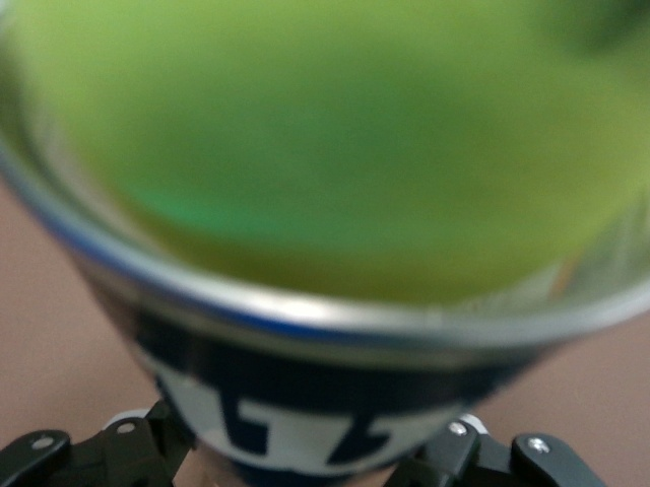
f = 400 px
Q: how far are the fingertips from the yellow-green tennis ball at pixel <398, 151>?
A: The yellow-green tennis ball at pixel <398, 151> is 12.0 centimetres away.
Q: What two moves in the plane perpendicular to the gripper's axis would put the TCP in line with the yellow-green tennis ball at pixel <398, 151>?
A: The sideways and vertical offset from the gripper's axis to the yellow-green tennis ball at pixel <398, 151> is 4.4 centimetres to the right and 10.6 centimetres up.
